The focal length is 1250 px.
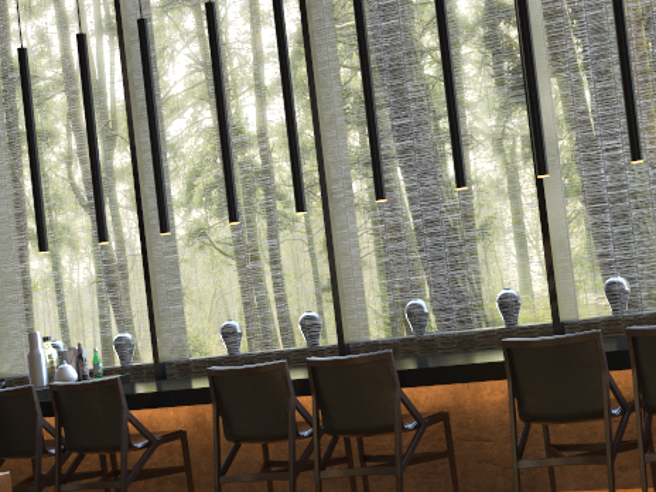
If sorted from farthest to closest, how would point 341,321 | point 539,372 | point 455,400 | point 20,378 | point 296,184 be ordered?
point 20,378 → point 341,321 → point 296,184 → point 455,400 → point 539,372

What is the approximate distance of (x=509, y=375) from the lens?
17.9 feet

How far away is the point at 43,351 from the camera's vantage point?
26.2 feet

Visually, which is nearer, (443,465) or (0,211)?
(443,465)

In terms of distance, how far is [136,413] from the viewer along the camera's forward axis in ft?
24.6

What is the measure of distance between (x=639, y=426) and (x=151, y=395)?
9.64 feet

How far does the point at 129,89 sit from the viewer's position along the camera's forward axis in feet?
29.6

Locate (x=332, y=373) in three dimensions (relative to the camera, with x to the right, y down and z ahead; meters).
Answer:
(0.03, 0.60, 5.90)

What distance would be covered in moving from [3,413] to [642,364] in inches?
140

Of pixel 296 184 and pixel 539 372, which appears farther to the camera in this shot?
pixel 296 184

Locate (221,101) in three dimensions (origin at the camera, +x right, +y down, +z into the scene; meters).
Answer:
(-0.59, -0.82, 7.18)

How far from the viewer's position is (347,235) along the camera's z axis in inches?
323

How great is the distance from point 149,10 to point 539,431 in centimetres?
444

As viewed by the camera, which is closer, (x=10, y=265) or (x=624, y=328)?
(x=624, y=328)

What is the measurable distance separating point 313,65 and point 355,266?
1.34m

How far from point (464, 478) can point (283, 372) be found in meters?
1.15

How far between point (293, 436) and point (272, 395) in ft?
0.75

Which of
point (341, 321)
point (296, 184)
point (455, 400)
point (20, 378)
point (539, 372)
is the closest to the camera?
point (539, 372)

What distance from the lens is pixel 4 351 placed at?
974cm

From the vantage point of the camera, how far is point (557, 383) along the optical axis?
5.36 meters

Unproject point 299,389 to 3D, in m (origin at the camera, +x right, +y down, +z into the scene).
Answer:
(-0.14, 0.74, 6.53)

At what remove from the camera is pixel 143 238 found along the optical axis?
898 centimetres

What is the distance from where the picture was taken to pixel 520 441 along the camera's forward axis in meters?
5.51
